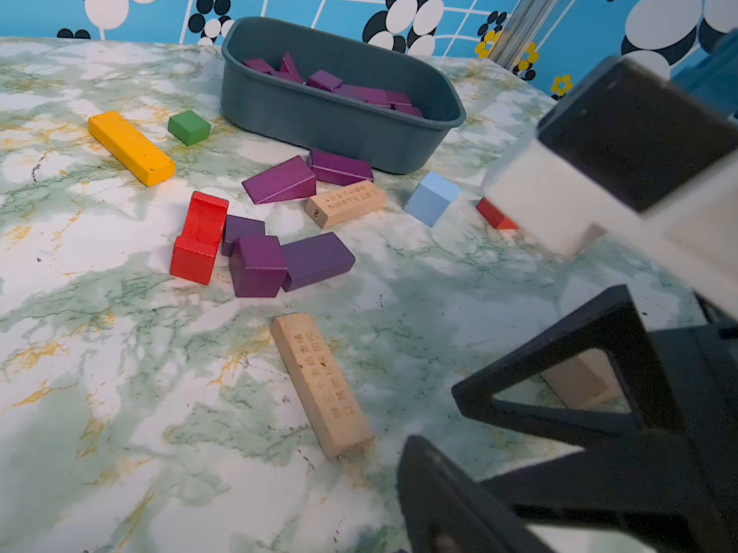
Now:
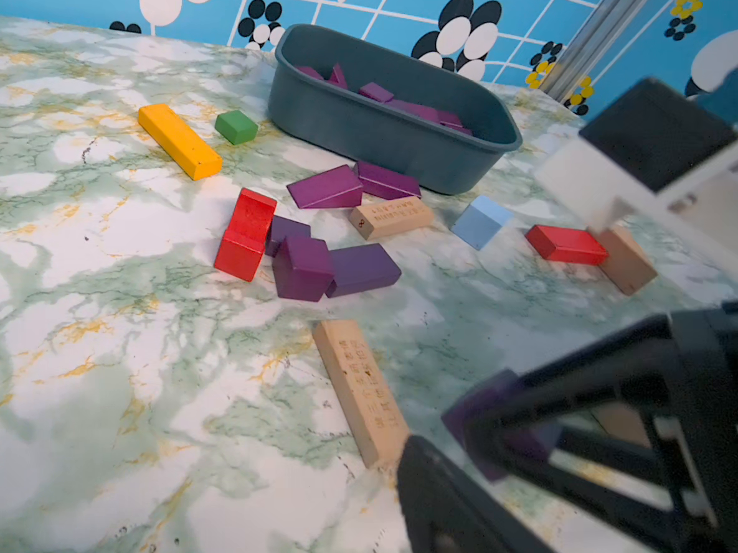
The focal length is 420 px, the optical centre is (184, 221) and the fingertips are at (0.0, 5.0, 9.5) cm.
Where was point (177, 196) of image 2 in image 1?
[131, 205]
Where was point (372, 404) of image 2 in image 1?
[327, 394]
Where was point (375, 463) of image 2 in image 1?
[333, 452]
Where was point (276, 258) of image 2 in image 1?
[232, 258]
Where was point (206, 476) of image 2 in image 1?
[167, 487]
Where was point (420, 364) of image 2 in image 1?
[377, 348]
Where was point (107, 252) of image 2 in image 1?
[60, 271]
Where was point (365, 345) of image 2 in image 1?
[321, 336]
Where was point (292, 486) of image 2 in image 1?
[253, 485]
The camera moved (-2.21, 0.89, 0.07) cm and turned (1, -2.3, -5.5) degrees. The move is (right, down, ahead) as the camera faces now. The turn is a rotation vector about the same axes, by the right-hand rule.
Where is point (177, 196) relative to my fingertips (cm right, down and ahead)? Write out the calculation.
In image 1: (131, 205)
Lens distortion: small
Without the rotation = (131, 205) rotated by (-1, 2.3, 5.5) degrees = (149, 208)
Shift in x = 149 - 177 = -28 px
Pixels from centre = 149 - 184 = -35 px
Depth = (focal length * move right - pixels from centre * move ahead) / shift = (420 * (-2.21) - (-35) * 0.07) / (-28) = (-928.2 - (-2.45)) / (-28) = -925.75 / (-28) = 33.1 cm
Right of the camera ≈ -0.6 cm
Down from the camera ≈ -1.8 cm
From the fingertips = (right, down, depth) - fingertips = (-0.6, -1.8, 33.1) - (0.0, 5.0, 9.5) = (-0.6, -6.8, 23.6) cm
Would closing now pinch that exact spot? no
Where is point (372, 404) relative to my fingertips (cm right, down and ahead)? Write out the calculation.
In image 1: (327, 394)
Lens distortion: small
Without the rotation = (327, 394) rotated by (-1, 2.3, 5.5) degrees = (329, 419)
Shift in x = 329 - 372 = -43 px
Pixels from centre = 329 - 184 = 145 px
Depth = (focal length * move right - pixels from centre * move ahead) / shift = (420 * (-2.21) - 145 * 0.07) / (-43) = (-928.2 - 10.15) / (-43) = -938.35 / (-43) = 21.8 cm
Right of the camera ≈ 9.7 cm
Down from the camera ≈ 8.9 cm
From the fingertips = (right, down, depth) - fingertips = (9.7, 8.9, 21.8) - (0.0, 5.0, 9.5) = (9.7, 3.9, 12.3) cm
Would closing now pinch that exact spot? no
